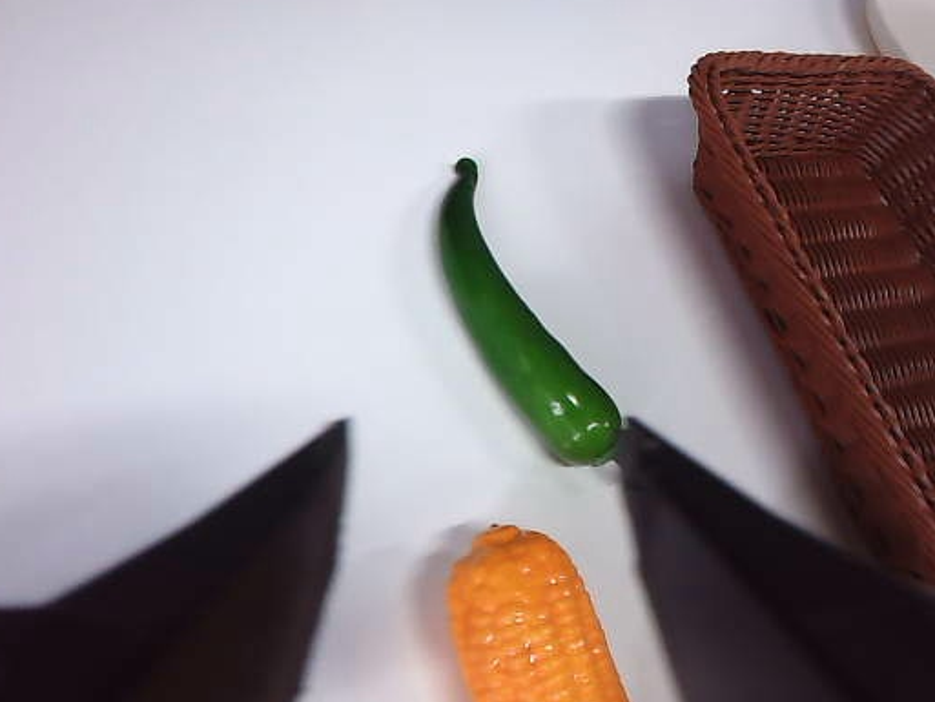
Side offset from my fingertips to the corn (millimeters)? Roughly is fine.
Right: 14 millimeters.
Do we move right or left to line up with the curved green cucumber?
Right.
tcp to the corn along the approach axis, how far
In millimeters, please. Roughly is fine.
88 millimeters.
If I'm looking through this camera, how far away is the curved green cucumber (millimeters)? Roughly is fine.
347 millimeters.
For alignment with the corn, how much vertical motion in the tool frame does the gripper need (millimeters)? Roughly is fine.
Down: 118 millimeters.
